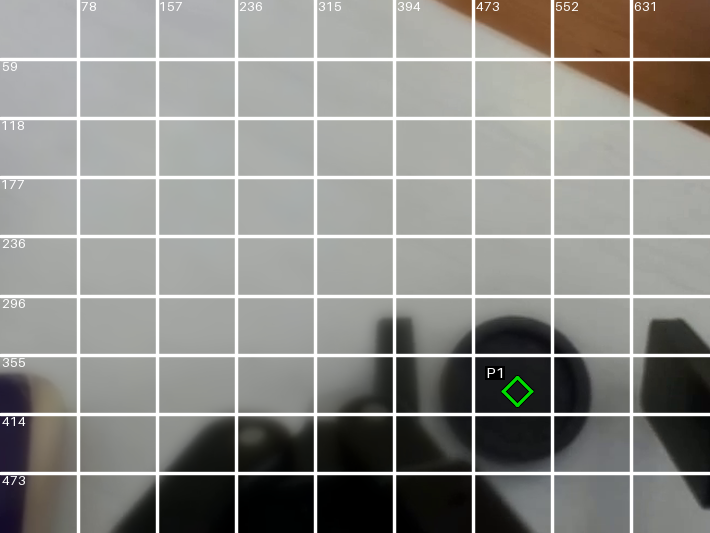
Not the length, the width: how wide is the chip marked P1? Width-wise, the chip marked P1 comes in at 3.2 cm.
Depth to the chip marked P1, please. The chip marked P1 is at a depth of 16.9 cm.
